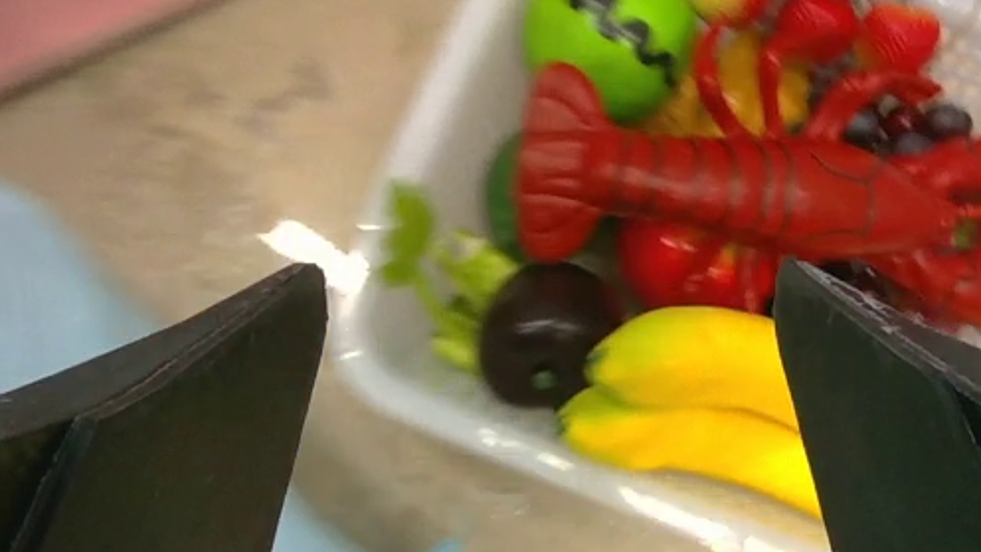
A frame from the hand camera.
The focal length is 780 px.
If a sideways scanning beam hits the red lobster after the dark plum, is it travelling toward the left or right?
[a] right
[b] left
a
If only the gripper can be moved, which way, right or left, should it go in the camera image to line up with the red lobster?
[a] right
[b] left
a
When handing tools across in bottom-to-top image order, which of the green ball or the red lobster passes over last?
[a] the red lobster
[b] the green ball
b
